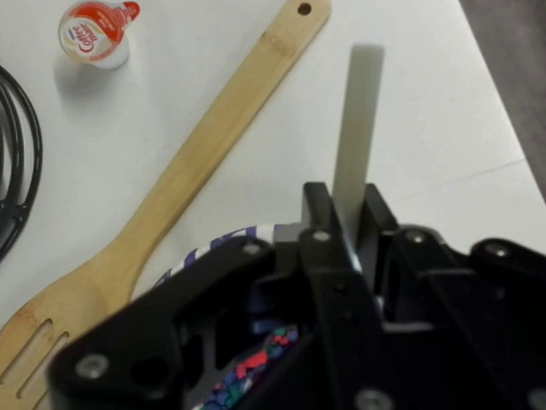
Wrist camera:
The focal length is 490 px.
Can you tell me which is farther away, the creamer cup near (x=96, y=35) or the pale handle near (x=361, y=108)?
creamer cup
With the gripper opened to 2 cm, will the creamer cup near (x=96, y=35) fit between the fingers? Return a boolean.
False
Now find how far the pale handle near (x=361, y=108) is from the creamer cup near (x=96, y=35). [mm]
177
